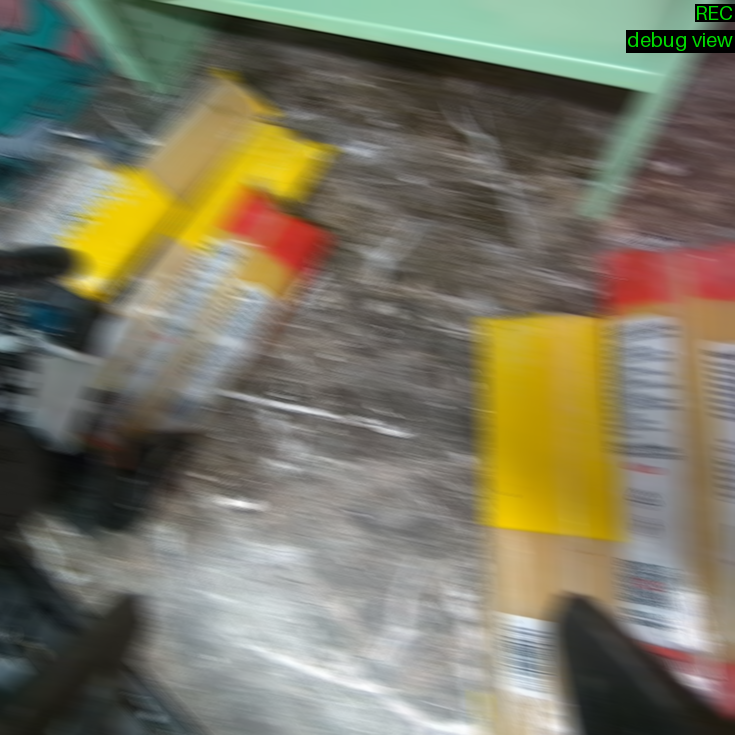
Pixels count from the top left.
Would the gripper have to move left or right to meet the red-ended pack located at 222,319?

left

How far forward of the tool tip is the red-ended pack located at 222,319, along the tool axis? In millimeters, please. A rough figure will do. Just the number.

272

